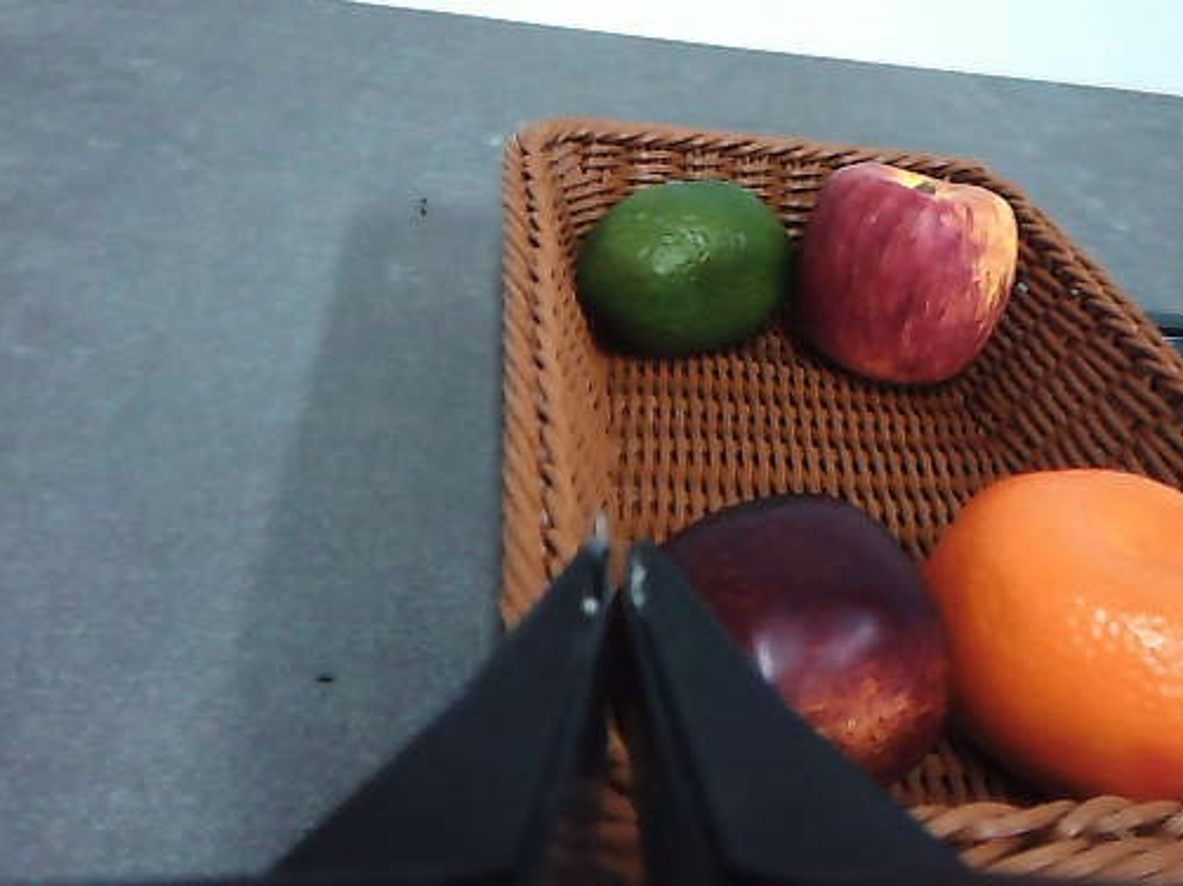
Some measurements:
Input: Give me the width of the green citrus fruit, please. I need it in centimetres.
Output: approximately 7.1 centimeters
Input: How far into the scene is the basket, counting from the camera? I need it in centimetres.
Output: approximately 32.8 centimeters
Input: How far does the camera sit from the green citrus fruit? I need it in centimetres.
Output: approximately 33.7 centimeters
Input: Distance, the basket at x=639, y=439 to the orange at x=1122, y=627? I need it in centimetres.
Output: approximately 15.2 centimeters
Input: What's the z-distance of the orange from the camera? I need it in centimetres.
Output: approximately 21.0 centimeters
